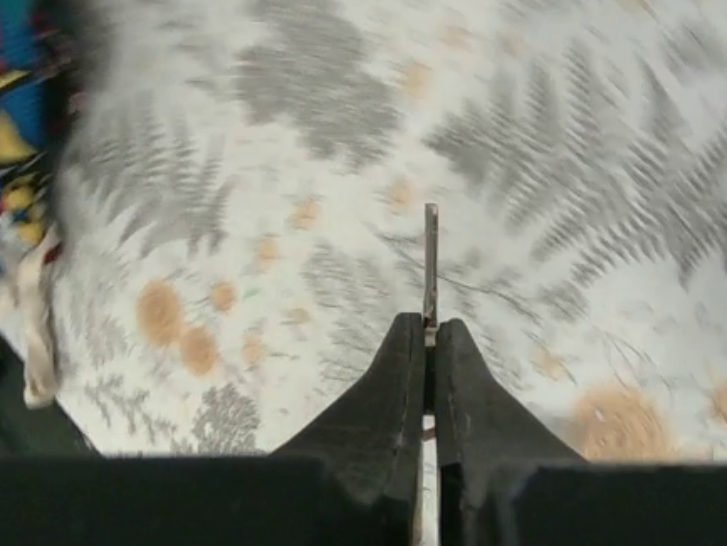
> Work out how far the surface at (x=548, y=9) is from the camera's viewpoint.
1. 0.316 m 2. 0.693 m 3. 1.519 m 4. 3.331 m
1.
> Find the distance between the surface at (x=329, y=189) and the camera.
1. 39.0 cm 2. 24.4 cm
1.
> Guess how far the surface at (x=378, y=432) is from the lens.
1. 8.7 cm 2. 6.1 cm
1.
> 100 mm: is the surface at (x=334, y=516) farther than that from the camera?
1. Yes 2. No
2.
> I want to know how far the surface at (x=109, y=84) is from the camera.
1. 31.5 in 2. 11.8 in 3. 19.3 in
3.
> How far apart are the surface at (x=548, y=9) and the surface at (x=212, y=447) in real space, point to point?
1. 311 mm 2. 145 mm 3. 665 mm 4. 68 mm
1.
